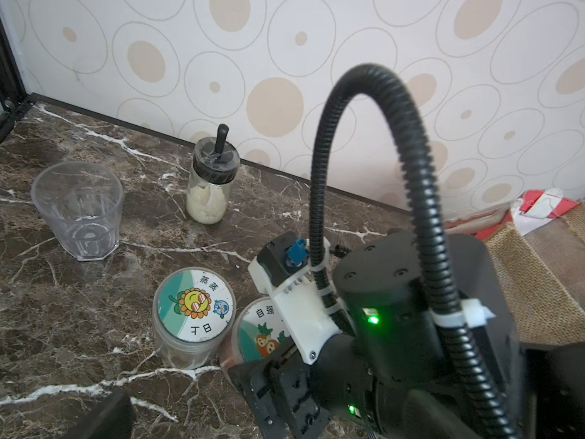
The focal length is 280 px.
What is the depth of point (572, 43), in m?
0.423
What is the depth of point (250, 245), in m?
0.457
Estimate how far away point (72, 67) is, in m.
0.458
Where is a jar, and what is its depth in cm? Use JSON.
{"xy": [194, 297], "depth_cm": 29.0}
